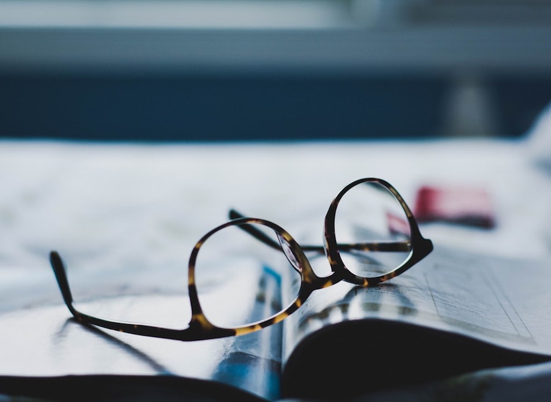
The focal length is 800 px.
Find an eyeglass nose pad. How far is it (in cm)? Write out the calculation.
Position in the image: (289, 253)
Endpoints: (278, 233), (300, 272)
Size in pixels = √((300 - 278)² + (272 - 233)²) = 45 px
Actual size ≈ 2.1 cm
Distance from the camera = focal length · actual size / size in pixels = 800 · 2.1 / 45 = 37.3 cm
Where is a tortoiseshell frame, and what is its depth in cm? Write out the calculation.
Position in the image: (285, 246)
Endpoints: (77, 319), (426, 239)
Size in pixels = √((426 - 77)² + (319 - 239)²) = 358 px
Actual size ≈ 16.1 cm
Distance from the camera = focal length · actual size / size in pixels = 800 · 16.1 / 358 = 36.0 cm
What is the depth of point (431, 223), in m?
0.55
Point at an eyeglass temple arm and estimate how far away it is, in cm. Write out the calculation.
Position in the image: (128, 326)
Endpoints: (59, 284), (235, 334)
Size in pixels = √((235 - 59)² + (334 - 284)²) = 183 px
Actual size ≈ 8.1 cm
Distance from the camera = focal length · actual size / size in pixels = 800 · 8.1 / 183 = 35.4 cm
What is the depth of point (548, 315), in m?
0.36
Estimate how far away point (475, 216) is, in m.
0.55
